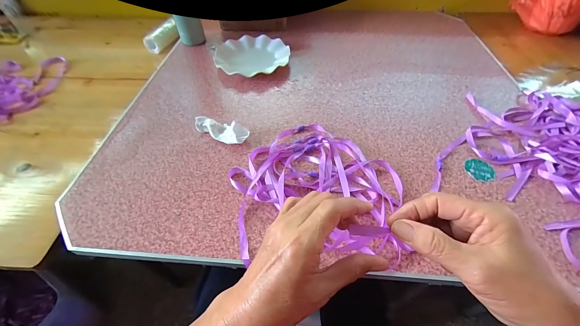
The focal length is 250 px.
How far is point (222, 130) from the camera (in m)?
0.46
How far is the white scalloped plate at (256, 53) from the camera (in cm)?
63.9
